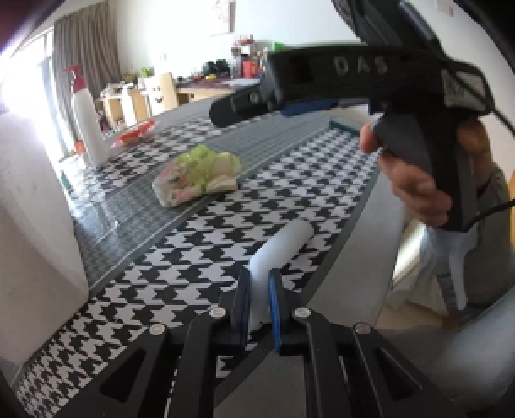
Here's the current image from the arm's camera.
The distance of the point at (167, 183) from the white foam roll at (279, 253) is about 4.6 inches.
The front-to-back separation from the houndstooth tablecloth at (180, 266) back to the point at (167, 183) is 1.3 inches.
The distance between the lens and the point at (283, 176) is 8.2 inches.
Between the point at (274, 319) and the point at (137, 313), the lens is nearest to the point at (274, 319).
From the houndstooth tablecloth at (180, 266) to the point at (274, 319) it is 3.3 inches.
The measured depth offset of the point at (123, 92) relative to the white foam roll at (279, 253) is 39.9 inches.
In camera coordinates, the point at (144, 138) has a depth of 11.7 inches.
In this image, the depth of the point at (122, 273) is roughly 4.9 inches.
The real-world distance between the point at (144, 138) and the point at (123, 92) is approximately 64.6 inches.
